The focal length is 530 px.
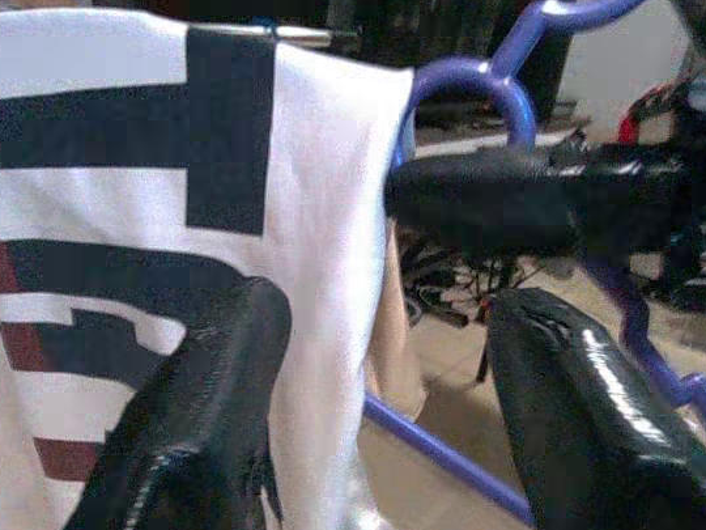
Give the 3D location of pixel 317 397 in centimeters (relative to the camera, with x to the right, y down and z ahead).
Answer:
(-1.1, 3.9, 15.5)

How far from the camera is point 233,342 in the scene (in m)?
0.077

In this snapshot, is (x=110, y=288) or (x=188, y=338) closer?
(x=188, y=338)

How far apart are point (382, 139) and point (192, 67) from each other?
0.065 meters

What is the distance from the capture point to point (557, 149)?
138 millimetres

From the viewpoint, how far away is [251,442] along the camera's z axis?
0.241 ft

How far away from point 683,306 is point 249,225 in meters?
0.124

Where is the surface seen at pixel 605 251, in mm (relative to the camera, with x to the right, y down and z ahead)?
(66, -3, 138)

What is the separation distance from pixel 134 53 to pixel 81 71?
2.1 cm

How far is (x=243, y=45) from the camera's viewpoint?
0.510 ft

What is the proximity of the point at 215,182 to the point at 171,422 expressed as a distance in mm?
116

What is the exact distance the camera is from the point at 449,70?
0.149 meters

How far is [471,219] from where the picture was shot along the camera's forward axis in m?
0.139

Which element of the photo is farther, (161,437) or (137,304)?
(137,304)

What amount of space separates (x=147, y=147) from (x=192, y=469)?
0.445 ft

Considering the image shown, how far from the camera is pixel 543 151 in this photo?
0.451 ft

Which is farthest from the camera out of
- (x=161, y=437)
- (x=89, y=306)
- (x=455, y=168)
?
(x=89, y=306)

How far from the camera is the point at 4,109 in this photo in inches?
7.11

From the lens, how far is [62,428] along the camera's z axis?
210 millimetres

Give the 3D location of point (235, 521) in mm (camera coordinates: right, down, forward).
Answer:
(-15, 33, 68)

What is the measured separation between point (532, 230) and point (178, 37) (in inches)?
4.68

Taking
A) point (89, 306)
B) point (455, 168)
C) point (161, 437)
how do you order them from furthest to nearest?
point (89, 306), point (455, 168), point (161, 437)

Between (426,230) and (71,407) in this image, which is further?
(71,407)
